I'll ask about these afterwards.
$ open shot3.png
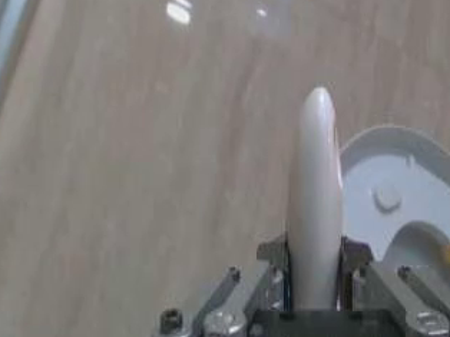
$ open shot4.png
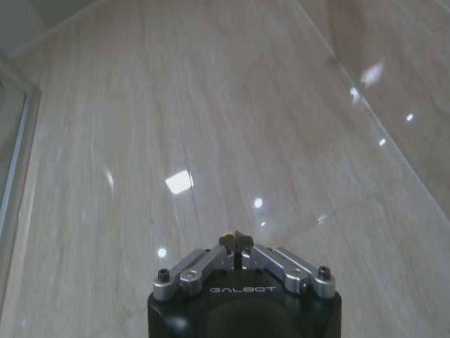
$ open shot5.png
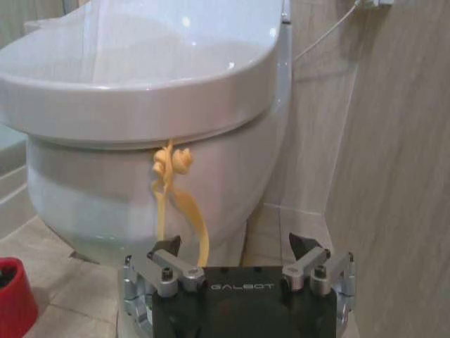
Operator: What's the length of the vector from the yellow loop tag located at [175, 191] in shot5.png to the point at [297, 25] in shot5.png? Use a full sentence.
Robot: The real-world distance between the yellow loop tag located at [175, 191] in shot5.png and the point at [297, 25] in shot5.png is approximately 74.7 cm.
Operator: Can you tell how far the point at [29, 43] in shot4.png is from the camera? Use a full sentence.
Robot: From the lens, the point at [29, 43] in shot4.png is about 161.3 cm away.
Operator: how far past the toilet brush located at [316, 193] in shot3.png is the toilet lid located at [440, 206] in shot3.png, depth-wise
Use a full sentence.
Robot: The toilet lid located at [440, 206] in shot3.png sits deeper in the scene than the toilet brush located at [316, 193] in shot3.png, by 42.1 cm.
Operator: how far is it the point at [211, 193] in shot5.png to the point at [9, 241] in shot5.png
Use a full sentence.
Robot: The vector from the point at [211, 193] in shot5.png to the point at [9, 241] in shot5.png has a length of 73.9 cm.
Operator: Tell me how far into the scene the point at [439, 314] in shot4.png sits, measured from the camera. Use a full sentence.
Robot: Relative to the camera, the point at [439, 314] in shot4.png sits at a depth of 53.6 cm.
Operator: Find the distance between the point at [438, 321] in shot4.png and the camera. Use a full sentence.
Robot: Looking through the camera, the point at [438, 321] in shot4.png is about 53.3 cm away.
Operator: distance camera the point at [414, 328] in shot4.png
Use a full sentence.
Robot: Along the camera's viewing axis, the point at [414, 328] in shot4.png is 53.8 cm out.
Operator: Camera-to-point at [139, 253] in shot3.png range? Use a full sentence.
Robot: The image puts the point at [139, 253] in shot3.png at a depth of 80.7 cm.
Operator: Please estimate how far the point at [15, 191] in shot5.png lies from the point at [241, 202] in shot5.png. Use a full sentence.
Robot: In the real scene, the point at [15, 191] in shot5.png and the point at [241, 202] in shot5.png are separated by 89.0 cm, point to point.
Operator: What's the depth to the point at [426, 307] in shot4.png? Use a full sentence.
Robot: The point at [426, 307] in shot4.png has a depth from the camera of 54.5 cm.
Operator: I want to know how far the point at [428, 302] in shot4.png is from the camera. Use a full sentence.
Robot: As far as I can tell, the point at [428, 302] in shot4.png is 54.8 cm from the camera.
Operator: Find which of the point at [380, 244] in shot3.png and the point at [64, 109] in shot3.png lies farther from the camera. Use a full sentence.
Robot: Between the point at [64, 109] in shot3.png and the point at [380, 244] in shot3.png, the one that lies farther from the camera is the point at [64, 109] in shot3.png.
